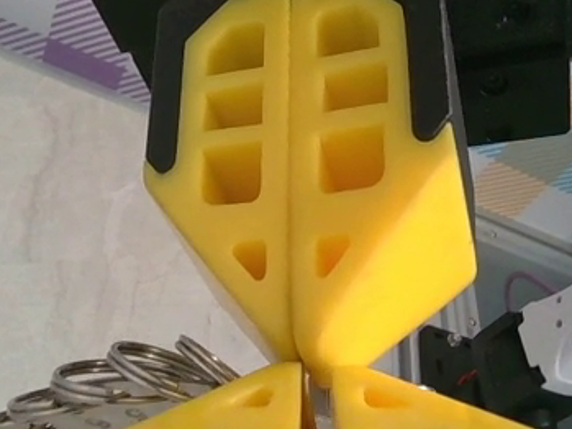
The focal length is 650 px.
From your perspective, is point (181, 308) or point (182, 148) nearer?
point (182, 148)

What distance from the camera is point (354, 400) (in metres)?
0.080

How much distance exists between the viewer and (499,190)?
807 mm

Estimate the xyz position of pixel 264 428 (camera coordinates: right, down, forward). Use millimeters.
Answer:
(-2, 24, 74)

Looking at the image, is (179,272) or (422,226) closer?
(422,226)

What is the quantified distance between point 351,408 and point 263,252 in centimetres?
2.6

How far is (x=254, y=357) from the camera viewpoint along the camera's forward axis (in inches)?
21.90

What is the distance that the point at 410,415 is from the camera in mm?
76

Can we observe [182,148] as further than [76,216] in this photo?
No

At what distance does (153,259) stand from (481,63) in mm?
465

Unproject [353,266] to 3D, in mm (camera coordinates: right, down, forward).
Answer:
(9, 7, 87)

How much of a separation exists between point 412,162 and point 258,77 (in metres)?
0.030

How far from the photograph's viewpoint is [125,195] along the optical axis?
1.968 ft

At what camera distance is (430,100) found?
0.091m

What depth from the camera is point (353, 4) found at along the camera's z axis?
0.103 metres

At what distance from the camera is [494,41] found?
13.7cm

